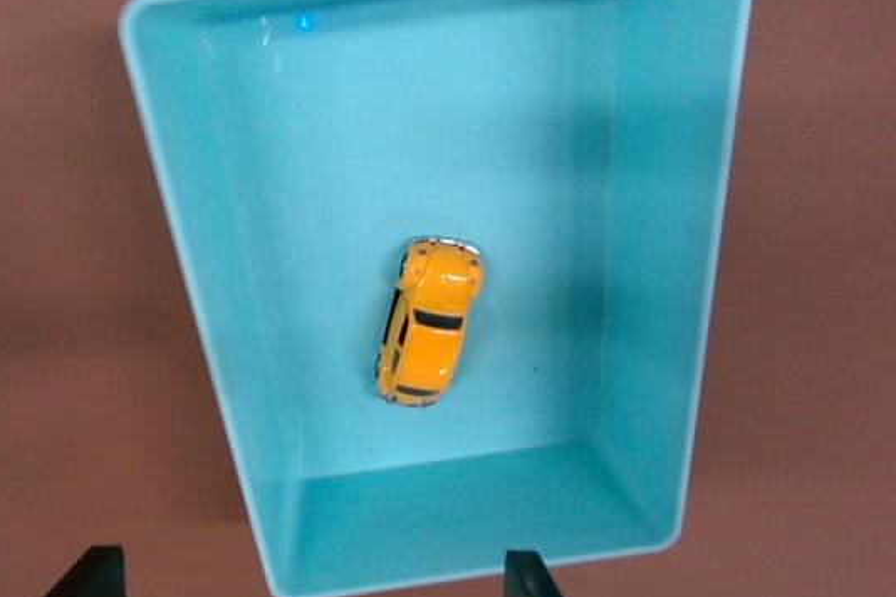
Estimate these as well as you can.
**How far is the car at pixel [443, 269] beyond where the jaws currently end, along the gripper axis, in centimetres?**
22.1 cm

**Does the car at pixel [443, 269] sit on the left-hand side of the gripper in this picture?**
no

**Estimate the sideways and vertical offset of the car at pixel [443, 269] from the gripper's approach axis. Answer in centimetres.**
right: 5.9 cm, up: 7.0 cm

